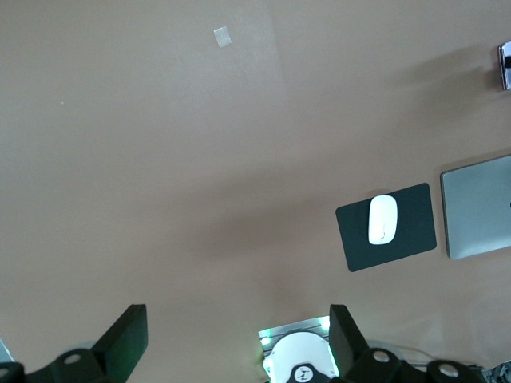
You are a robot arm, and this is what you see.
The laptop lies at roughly 67.1cm from the camera.
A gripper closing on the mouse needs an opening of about 6.0cm.
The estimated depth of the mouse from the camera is 65.7cm.
